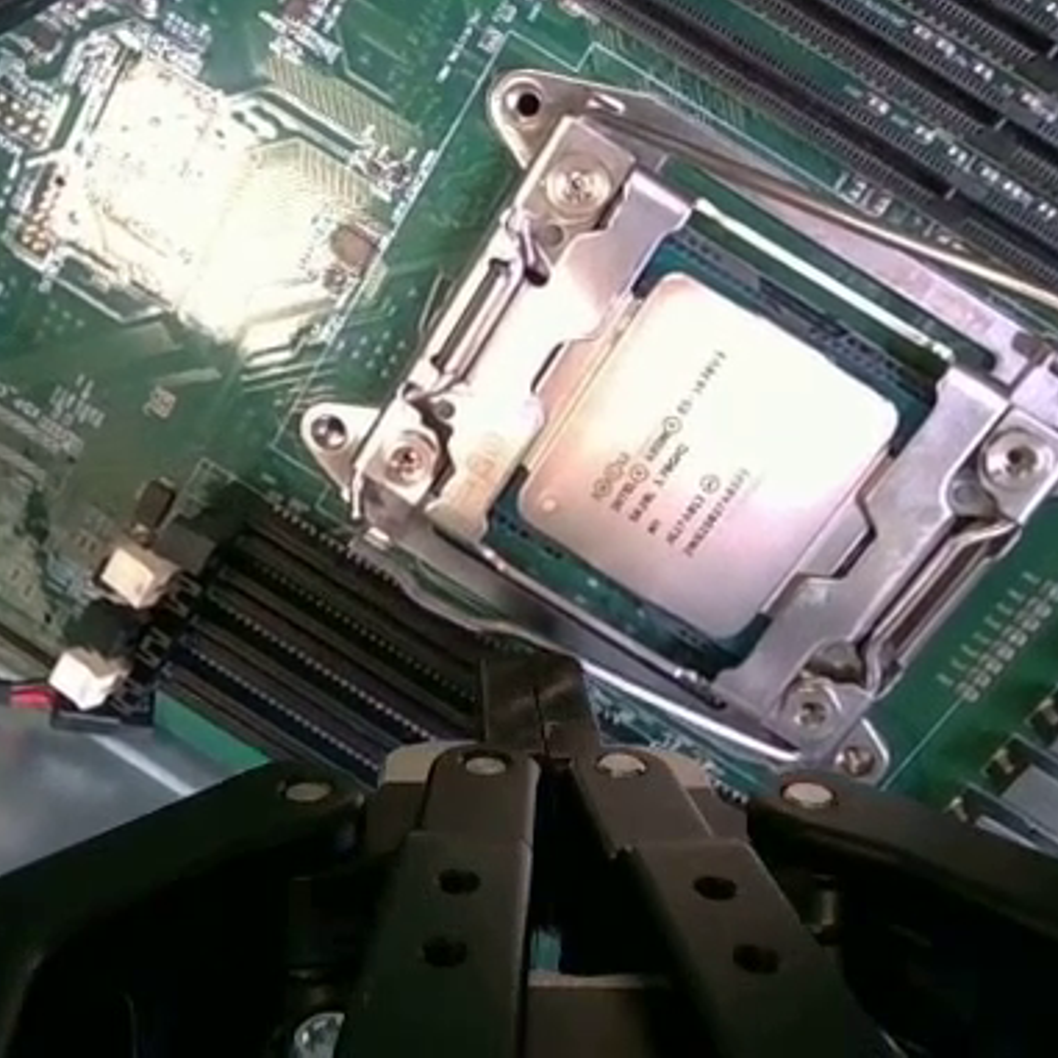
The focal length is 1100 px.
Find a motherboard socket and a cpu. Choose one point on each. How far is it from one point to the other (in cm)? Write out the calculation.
Motherboard socket: at (581, 223), depth ≈ 14.7 cm
Cpu: at (723, 459), depth ≈ 14.9 cm
Gap in the image plane ≈ 3.7 cm
Depth gap = 14.9 - 14.7 = 0.2 cm
Straight-line distance = sqrt(gap in the image plane^2 + depth gap^2) = sqrt(3.7^2 + 0.2^2) = 3.7 cm
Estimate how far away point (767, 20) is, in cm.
13.9
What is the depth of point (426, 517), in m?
0.162
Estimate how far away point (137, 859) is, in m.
0.090
